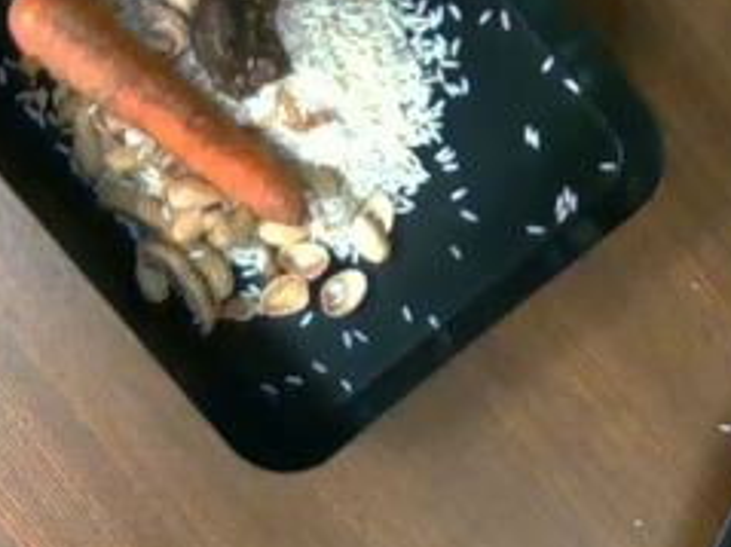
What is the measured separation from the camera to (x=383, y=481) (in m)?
0.390

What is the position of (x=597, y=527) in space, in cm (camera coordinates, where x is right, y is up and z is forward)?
(9.1, -9.9, 37.9)

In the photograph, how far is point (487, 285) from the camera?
374mm

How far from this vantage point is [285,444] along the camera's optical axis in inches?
15.20

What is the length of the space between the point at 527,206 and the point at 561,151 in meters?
0.024

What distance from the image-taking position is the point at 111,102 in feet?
1.186

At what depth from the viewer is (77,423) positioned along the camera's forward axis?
1.330 feet

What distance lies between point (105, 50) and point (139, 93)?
0.059ft

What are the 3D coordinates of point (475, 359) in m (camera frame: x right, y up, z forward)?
(0.043, -0.033, 0.381)

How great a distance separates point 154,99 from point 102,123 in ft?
0.108

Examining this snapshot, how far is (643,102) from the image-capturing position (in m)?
0.330

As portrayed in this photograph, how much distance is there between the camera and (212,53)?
353mm

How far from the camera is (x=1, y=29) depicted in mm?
394

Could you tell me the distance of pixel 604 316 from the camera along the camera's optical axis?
0.372 m

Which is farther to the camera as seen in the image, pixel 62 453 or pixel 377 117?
pixel 62 453

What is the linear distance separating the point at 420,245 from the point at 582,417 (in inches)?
3.57

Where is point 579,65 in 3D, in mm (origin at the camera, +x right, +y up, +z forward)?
(79, 76, 359)

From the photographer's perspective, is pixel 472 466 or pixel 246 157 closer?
pixel 246 157

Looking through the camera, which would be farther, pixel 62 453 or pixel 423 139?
pixel 62 453

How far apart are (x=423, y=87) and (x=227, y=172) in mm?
78

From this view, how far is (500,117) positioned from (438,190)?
3.6cm
